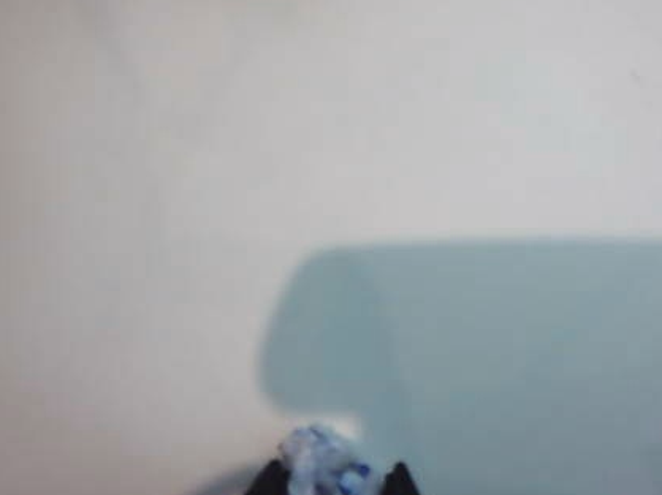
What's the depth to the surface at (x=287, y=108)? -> 129 mm
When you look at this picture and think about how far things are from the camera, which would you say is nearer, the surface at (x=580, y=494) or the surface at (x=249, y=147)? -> the surface at (x=580, y=494)
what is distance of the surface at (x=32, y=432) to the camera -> 127 mm
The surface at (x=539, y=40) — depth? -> 120 mm
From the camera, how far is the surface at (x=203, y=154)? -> 131 mm
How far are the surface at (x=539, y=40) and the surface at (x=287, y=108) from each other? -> 46 mm
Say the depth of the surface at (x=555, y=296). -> 111 mm
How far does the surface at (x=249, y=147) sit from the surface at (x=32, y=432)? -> 59 mm
